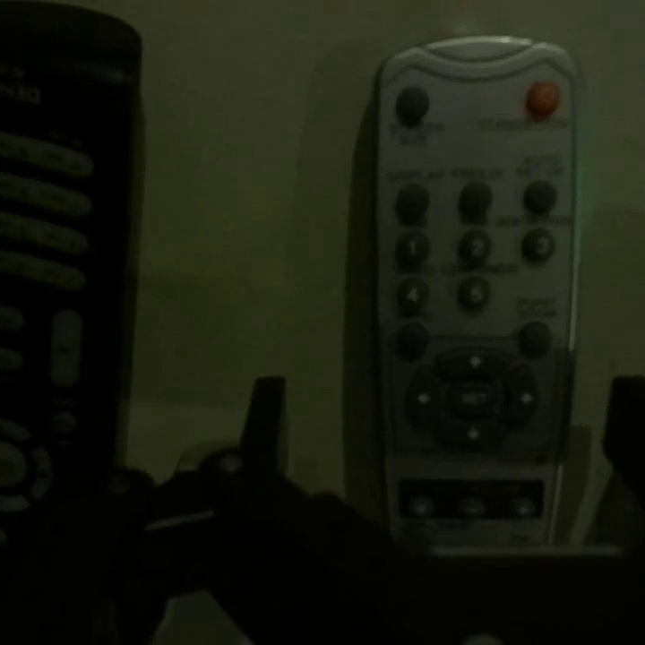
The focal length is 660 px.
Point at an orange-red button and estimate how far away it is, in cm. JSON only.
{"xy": [544, 90], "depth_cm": 13.1}
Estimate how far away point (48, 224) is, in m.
0.14
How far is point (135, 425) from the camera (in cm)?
16.7
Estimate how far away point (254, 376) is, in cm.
16.1
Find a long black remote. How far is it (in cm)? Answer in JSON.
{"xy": [19, 70], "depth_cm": 12.9}
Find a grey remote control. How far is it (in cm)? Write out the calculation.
Location: (477, 209)
Edge pixels: (377, 291), (575, 293)
Size in pixels = √((575 - 377)² + (293 - 291)²) = 198 px
Physical size ≈ 4.2 cm
Distance = focal length × physical size / size in pixels = 660 × 4.2 / 198 = 14.0 cm
